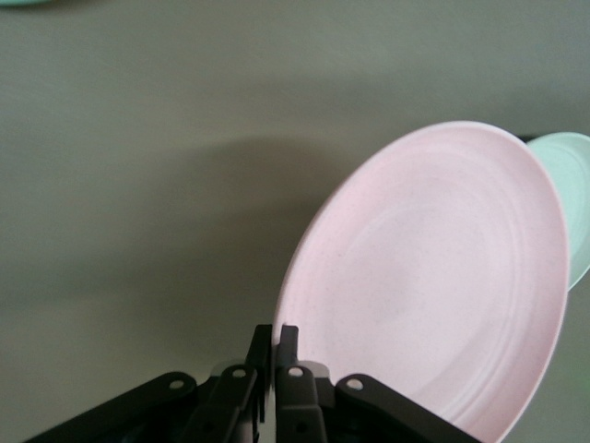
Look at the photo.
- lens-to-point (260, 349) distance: 139 mm
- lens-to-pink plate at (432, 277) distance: 193 mm
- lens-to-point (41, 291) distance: 265 mm
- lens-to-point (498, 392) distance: 217 mm
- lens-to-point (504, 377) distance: 219 mm
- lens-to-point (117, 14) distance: 225 mm
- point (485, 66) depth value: 306 mm
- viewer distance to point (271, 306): 326 mm
